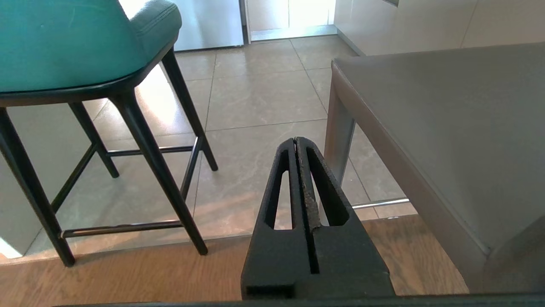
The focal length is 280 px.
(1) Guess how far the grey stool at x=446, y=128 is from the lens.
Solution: 28.6 cm.
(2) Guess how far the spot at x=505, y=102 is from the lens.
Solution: 31.9 cm.
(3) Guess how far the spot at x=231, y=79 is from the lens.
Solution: 175.1 cm.
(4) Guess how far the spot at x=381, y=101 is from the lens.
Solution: 33.7 cm.
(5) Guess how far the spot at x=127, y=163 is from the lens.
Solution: 115.7 cm.
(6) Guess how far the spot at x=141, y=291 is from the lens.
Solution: 74.1 cm.
